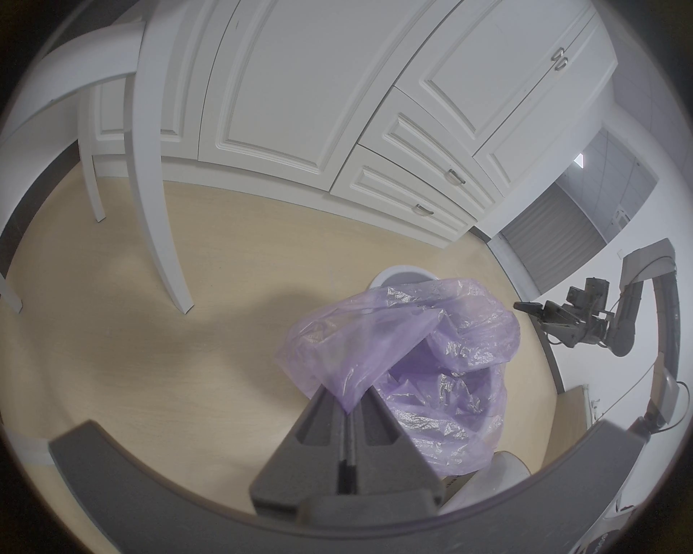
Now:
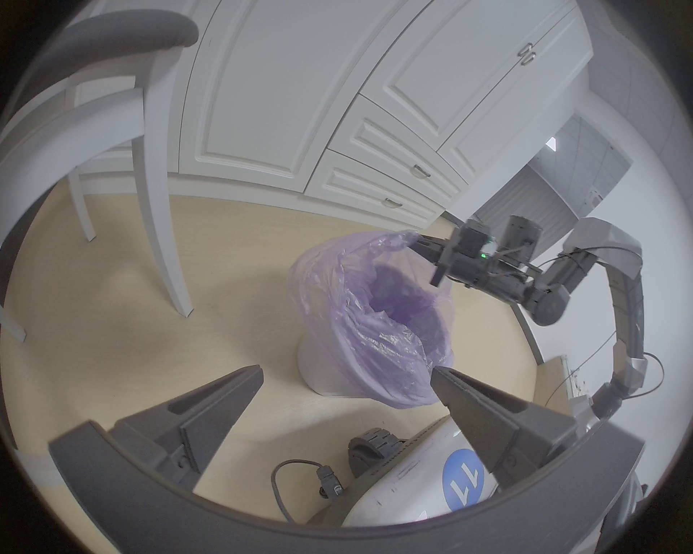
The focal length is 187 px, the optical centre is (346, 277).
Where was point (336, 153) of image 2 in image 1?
[367, 149]
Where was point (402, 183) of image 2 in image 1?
[435, 189]
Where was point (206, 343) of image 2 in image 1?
[203, 345]
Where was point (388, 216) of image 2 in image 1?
[417, 224]
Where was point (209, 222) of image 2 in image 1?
[226, 214]
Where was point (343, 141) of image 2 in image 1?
[375, 137]
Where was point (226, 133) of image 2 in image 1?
[250, 121]
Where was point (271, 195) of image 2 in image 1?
[295, 192]
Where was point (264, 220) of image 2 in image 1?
[285, 217]
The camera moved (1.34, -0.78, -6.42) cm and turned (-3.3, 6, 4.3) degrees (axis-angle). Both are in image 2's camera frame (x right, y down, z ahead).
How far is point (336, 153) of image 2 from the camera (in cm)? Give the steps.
Match in image 1: (367, 149)
Lens distortion: too large to triangulate
Depth ≈ 51.7 cm
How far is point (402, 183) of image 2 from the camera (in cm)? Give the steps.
Match in image 1: (435, 189)
Lens distortion: too large to triangulate
Depth ≈ 70.5 cm
